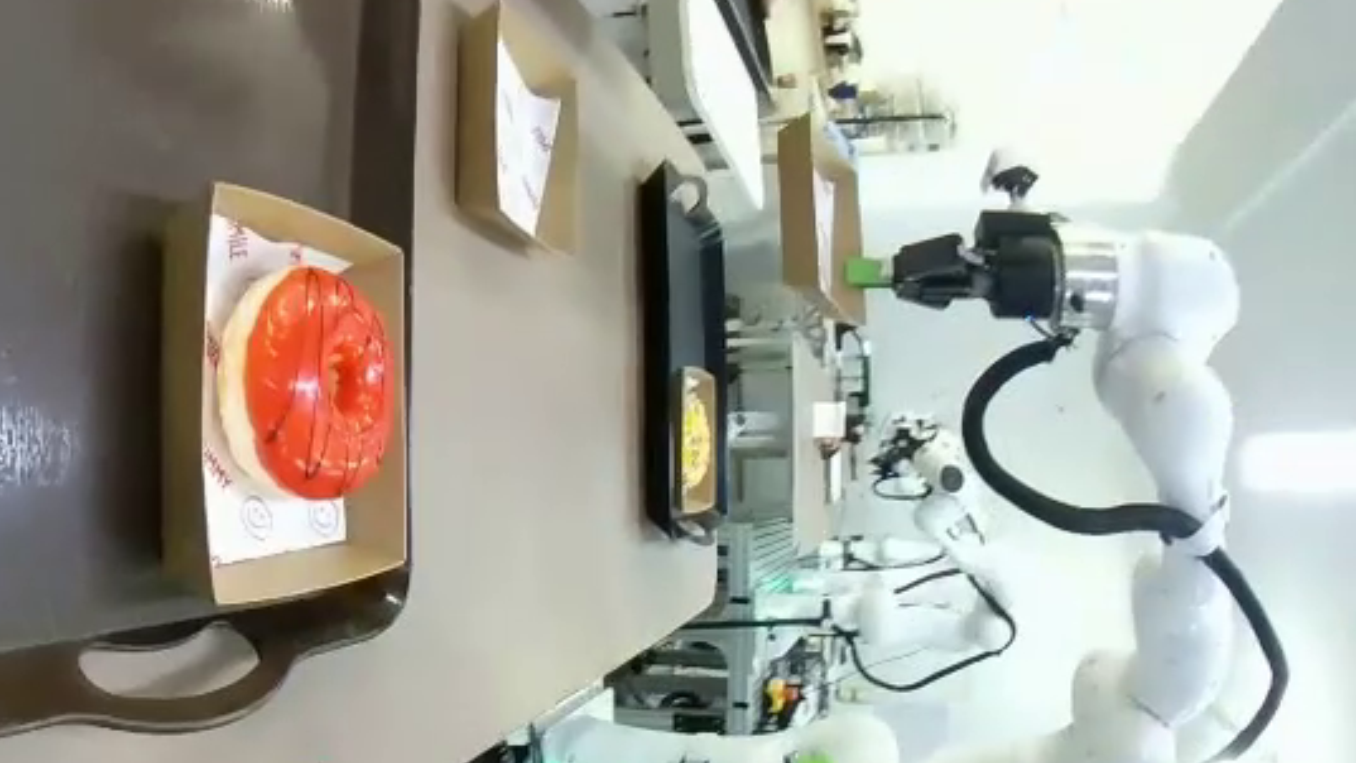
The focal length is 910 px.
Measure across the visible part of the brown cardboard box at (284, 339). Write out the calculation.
Real size ≈ 15.1 cm
Edge pixels: (284, 200), (284, 597)
Apparent size = 597 - 200 = 397 px
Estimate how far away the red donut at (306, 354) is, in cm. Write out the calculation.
Real size ≈ 8.7 cm
Edge pixels: (305, 269), (305, 496)
Apparent size = 496 - 269 = 227 px
Depth = focal length × real size / apparent size = 910 × 8.7 / 227 = 34.9 cm
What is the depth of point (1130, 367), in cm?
64.5
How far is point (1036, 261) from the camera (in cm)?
63.1
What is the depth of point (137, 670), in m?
0.30
